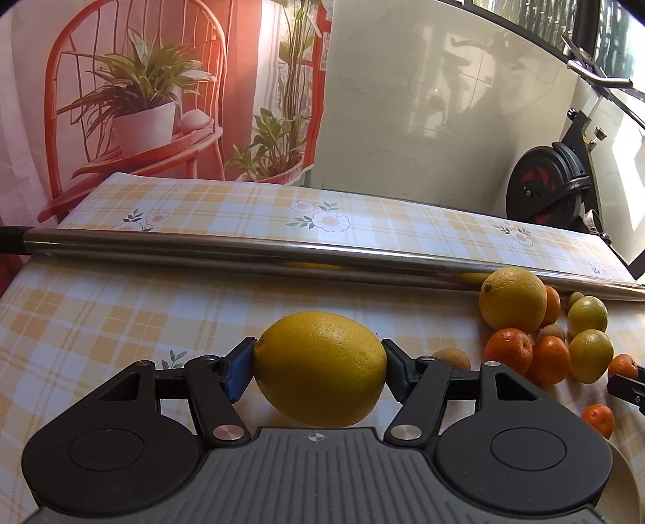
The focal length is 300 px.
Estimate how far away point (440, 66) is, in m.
0.953
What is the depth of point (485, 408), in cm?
6.3
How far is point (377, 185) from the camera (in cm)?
132.5
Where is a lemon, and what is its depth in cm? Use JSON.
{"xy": [319, 366], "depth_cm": 11.1}
